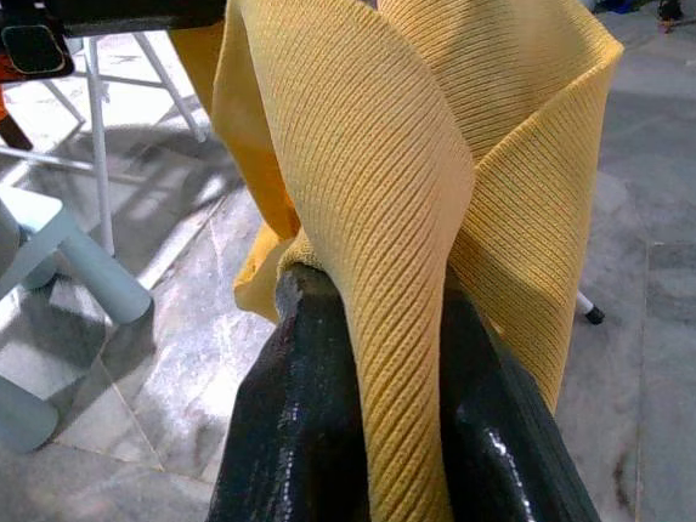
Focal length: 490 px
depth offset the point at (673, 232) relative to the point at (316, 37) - 94 centimetres
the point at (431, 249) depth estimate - 6 centimetres
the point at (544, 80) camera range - 10 centimetres
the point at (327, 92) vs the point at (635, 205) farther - The point at (635, 205)
